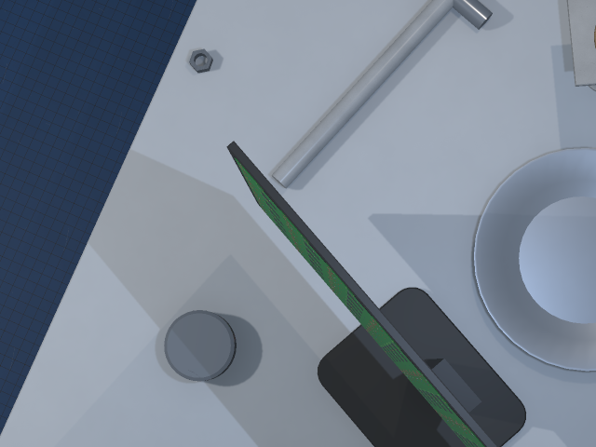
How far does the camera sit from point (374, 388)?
1411mm

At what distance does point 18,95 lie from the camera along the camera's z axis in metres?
2.168

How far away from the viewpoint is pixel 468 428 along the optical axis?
95.8 cm

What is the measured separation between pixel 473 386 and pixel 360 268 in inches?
7.77

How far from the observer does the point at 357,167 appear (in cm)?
145.4

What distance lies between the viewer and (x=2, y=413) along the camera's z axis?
6.886 ft

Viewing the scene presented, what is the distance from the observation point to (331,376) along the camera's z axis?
4.641ft

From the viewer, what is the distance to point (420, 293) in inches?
56.00

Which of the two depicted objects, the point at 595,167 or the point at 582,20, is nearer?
the point at 582,20

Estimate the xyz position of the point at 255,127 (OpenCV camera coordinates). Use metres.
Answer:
(-0.053, -0.121, 1.465)

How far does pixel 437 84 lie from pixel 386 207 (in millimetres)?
168

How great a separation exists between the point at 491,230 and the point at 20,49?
1.118 meters

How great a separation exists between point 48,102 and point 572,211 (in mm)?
1102

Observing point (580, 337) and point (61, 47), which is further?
point (61, 47)

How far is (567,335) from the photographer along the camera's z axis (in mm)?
1410

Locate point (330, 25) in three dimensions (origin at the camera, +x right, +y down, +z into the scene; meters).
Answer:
(0.041, -0.250, 1.477)

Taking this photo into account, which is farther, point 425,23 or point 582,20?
point 425,23
